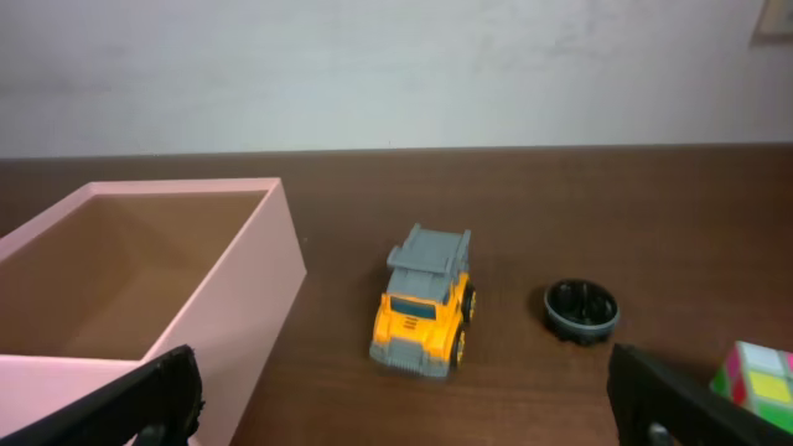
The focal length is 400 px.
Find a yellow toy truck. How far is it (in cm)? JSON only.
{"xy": [425, 300], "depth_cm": 26.4}
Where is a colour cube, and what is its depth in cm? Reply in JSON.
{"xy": [758, 378], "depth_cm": 20.3}
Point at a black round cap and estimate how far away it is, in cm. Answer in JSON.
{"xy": [581, 309], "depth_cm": 29.8}
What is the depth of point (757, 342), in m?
0.284
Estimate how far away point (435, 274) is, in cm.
28.2
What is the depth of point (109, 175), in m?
0.640
